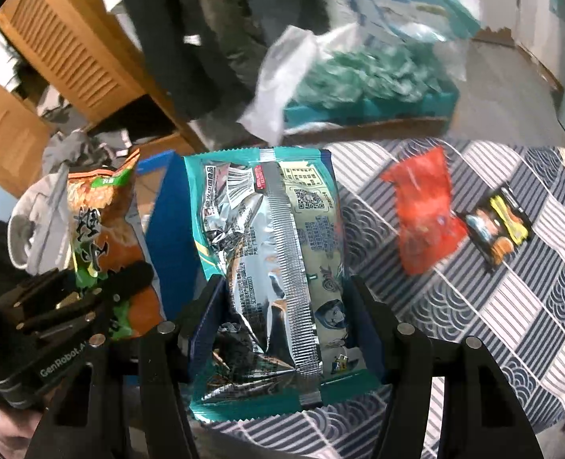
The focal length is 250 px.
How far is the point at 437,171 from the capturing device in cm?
24.7

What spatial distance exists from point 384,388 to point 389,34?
0.496m

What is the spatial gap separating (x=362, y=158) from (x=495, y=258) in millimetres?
215

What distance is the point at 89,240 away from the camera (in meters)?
0.123

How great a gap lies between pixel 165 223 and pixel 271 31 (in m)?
0.399

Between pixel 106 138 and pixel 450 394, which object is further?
pixel 106 138

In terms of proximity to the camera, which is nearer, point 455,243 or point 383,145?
point 455,243

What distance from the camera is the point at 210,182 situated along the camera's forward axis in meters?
0.128

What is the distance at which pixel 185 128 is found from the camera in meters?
0.779

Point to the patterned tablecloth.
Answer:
(534, 319)

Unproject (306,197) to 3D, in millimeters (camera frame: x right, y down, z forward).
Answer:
(12, -16, 123)

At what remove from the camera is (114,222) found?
136mm

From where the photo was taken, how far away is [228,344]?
0.336 feet

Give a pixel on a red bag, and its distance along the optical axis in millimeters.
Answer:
(422, 215), 235 millimeters

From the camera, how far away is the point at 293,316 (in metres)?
0.100

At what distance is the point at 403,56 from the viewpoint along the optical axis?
0.911ft

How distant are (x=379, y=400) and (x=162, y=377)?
0.242m

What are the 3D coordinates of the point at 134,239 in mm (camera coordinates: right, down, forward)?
(-103, 8, 149)

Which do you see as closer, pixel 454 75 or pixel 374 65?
pixel 454 75
